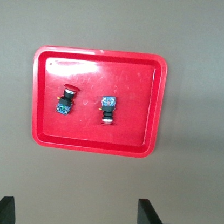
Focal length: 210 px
sideways offset the red tray at pixel <98, 148> vs gripper
(Unit: millimeters) Roughly is fine. Answer: 35 millimetres right
how far ahead along the gripper direction is the red tray at pixel <98, 148>
(Unit: millimeters) Roughly is fine. Answer: 409 millimetres
